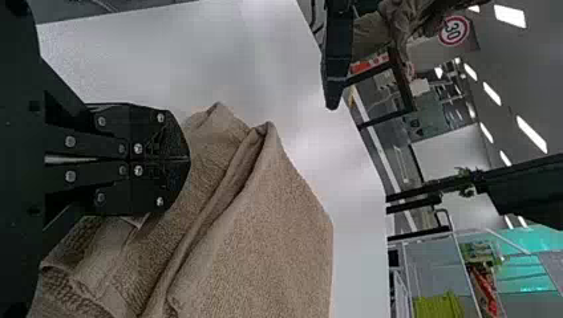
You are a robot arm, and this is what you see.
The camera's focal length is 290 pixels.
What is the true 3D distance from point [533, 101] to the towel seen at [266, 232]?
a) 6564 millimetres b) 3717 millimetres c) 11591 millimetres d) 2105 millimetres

a

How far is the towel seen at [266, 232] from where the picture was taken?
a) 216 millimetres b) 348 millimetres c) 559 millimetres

a

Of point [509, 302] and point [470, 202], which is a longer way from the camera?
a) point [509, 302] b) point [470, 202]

b

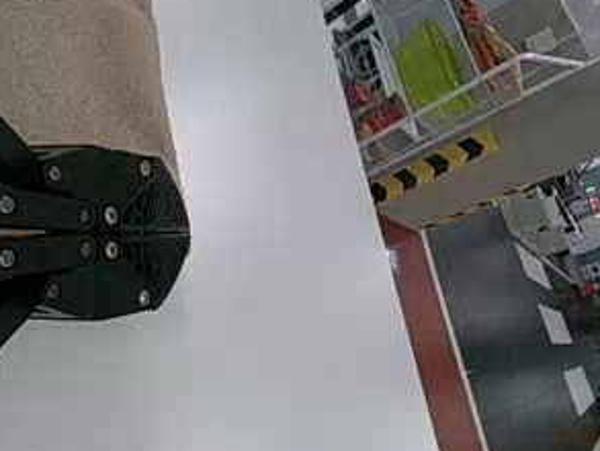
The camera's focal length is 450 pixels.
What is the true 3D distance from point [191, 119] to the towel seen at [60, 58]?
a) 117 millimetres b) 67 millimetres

a

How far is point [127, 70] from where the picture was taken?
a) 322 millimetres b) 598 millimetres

a

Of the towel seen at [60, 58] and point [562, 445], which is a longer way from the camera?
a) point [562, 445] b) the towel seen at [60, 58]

a

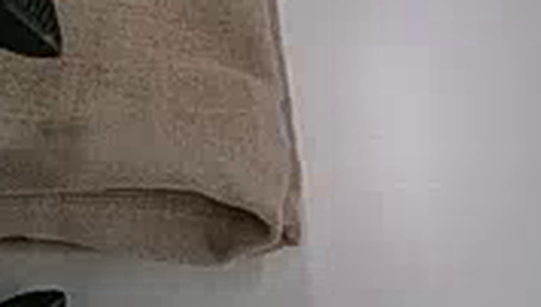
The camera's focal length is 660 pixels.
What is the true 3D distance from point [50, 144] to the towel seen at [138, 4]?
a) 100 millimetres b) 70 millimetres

b

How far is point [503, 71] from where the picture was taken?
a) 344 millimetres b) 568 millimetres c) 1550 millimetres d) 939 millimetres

a

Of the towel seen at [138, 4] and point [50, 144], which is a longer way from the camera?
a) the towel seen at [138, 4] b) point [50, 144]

a

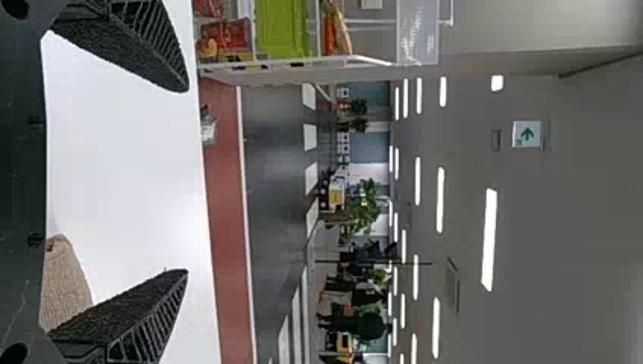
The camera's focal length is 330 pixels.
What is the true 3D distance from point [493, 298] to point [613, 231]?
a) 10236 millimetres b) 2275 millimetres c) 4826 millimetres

b

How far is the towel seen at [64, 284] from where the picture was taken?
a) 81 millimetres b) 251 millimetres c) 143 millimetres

b

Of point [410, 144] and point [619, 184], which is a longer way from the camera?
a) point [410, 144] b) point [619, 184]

a

